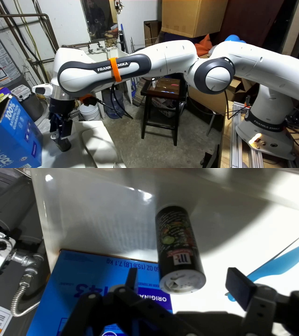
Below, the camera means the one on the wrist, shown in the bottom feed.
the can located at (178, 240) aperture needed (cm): 3.7
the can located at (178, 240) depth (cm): 15.8
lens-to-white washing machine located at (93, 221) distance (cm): 20.8
